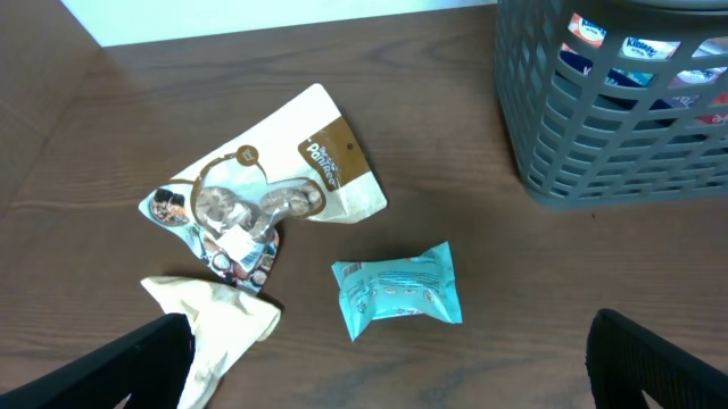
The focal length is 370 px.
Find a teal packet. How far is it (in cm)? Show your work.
Location: (400, 288)
Opposite edges: (340, 302), (453, 282)
Size in the image = √((453 − 340)² + (302 − 282)²) = 115 px
Real size ≈ 11.0 cm
Distance from the camera = focal length × real size / size in the image = 370 × 11.0 / 115 = 35.4 cm
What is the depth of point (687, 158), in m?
0.295
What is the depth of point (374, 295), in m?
0.350
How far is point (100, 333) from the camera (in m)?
0.413
